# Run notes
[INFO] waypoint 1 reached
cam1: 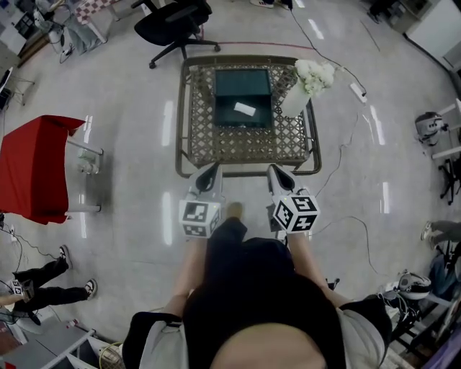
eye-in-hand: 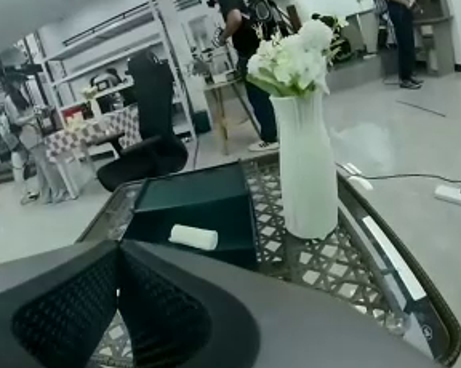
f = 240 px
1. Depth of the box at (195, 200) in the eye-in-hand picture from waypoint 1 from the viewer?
The box at (195, 200) in the eye-in-hand picture from waypoint 1 has a depth from the camera of 48.7 cm.
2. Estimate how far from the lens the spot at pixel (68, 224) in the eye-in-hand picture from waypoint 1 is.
The scene depth at the spot at pixel (68, 224) in the eye-in-hand picture from waypoint 1 is 182.9 cm.
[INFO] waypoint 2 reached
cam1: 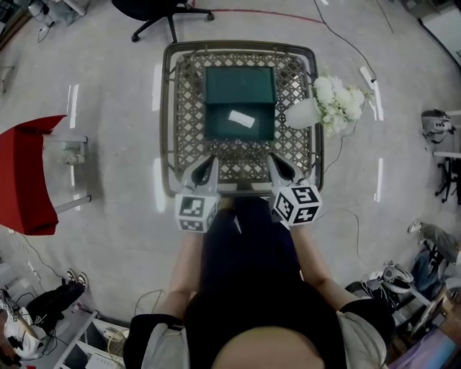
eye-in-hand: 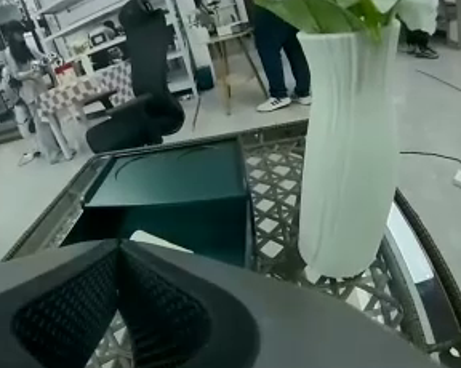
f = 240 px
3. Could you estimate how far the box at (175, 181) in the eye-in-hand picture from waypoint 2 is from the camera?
Relative to the camera, the box at (175, 181) in the eye-in-hand picture from waypoint 2 sits at a depth of 34.1 cm.
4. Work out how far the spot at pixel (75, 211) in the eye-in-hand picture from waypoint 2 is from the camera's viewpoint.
The distance between the lens and the spot at pixel (75, 211) in the eye-in-hand picture from waypoint 2 is 42.9 cm.
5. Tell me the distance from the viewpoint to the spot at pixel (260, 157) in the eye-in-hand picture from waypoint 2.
The distance from the camera to the spot at pixel (260, 157) in the eye-in-hand picture from waypoint 2 is 48.9 cm.
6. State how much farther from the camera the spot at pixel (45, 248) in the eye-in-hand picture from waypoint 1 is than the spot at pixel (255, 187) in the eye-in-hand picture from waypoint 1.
Taking the spot at pixel (255, 187) in the eye-in-hand picture from waypoint 1 as the reference, the spot at pixel (45, 248) in the eye-in-hand picture from waypoint 1 is farther away by 92.0 cm.
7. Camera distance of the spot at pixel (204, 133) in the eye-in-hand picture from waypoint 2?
The picture puts the spot at pixel (204, 133) in the eye-in-hand picture from waypoint 2 at a depth of 208.5 cm.
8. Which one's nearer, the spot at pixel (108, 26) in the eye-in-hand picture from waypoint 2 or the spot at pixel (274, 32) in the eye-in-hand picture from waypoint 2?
When the spot at pixel (108, 26) in the eye-in-hand picture from waypoint 2 and the spot at pixel (274, 32) in the eye-in-hand picture from waypoint 2 are compared by distance to the camera, the closer is the spot at pixel (274, 32) in the eye-in-hand picture from waypoint 2.
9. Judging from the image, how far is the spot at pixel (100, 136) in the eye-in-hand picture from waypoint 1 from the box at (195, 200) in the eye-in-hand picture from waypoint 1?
The distance separating the spot at pixel (100, 136) in the eye-in-hand picture from waypoint 1 and the box at (195, 200) in the eye-in-hand picture from waypoint 1 is roughly 174.2 cm.
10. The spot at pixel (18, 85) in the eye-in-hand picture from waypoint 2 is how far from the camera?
The z-distance from the camera to the spot at pixel (18, 85) in the eye-in-hand picture from waypoint 2 is 148.6 cm.
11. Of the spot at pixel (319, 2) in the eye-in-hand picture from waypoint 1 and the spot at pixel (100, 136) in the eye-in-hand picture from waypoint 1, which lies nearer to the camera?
When the spot at pixel (319, 2) in the eye-in-hand picture from waypoint 1 and the spot at pixel (100, 136) in the eye-in-hand picture from waypoint 1 are compared by distance to the camera, the closer is the spot at pixel (100, 136) in the eye-in-hand picture from waypoint 1.
